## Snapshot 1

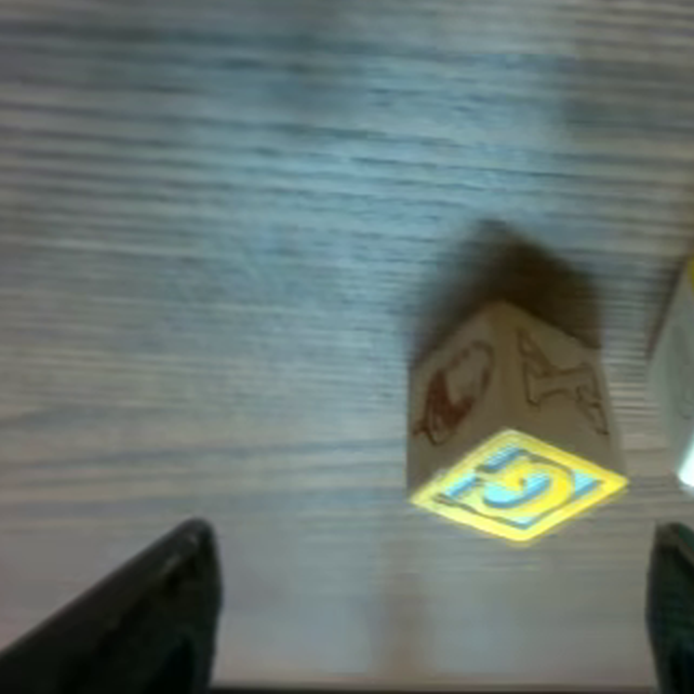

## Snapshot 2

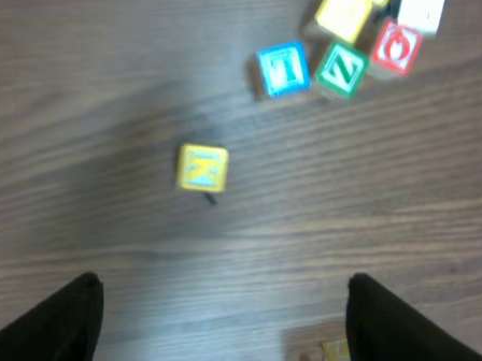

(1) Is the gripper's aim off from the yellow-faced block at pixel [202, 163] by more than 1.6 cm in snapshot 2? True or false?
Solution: True.
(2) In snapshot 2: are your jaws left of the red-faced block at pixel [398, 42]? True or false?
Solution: True.
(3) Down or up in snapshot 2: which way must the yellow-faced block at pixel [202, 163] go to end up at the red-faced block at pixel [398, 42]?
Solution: up
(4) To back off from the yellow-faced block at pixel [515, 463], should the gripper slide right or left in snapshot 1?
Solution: left
